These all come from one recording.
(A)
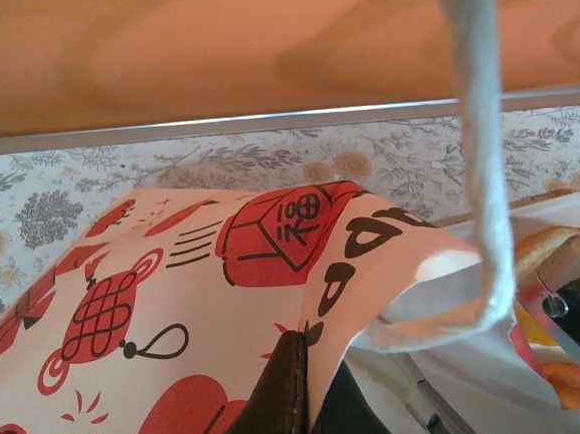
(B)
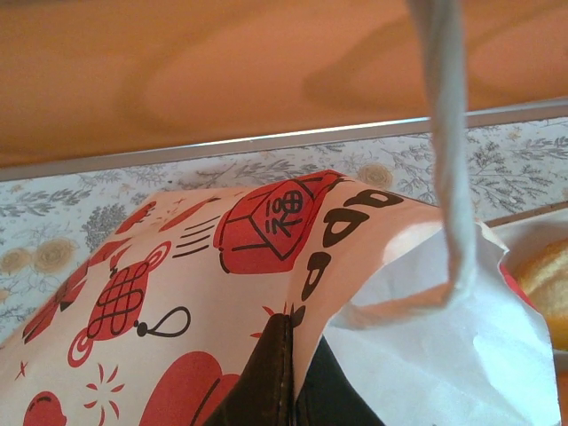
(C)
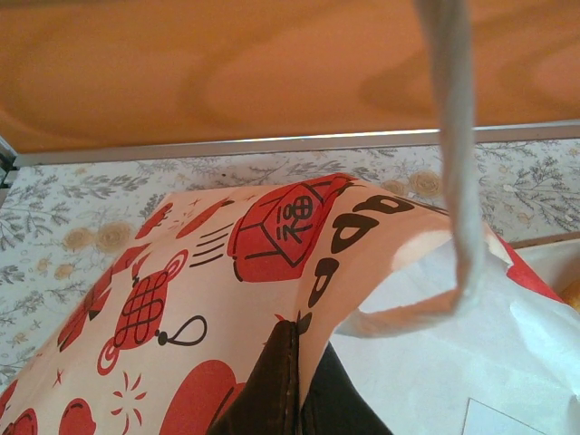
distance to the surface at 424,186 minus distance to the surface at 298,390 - 34.3 cm
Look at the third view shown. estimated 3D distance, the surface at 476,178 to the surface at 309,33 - 24.9 cm
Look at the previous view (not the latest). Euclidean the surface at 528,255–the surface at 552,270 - 4.6 cm
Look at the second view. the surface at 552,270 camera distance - 28.3 cm
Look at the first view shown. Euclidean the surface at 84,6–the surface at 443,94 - 40.8 cm
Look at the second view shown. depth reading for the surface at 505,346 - 13.4 cm
